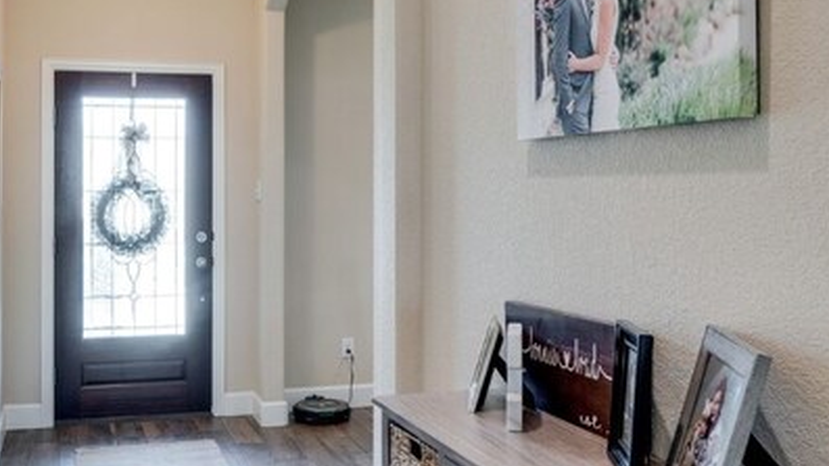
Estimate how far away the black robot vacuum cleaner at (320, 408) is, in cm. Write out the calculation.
Edge pixels: (290, 408), (351, 415)
Physical span ≈ 35.2 cm
Span in the image = √((351 − 290)² + (415 − 408)²) = 61 px
Focal length ≈ 950 px
Depth = focal length × physical span ÷ span in the image = 950 × 35.2 ÷ 61 = 548.2 cm
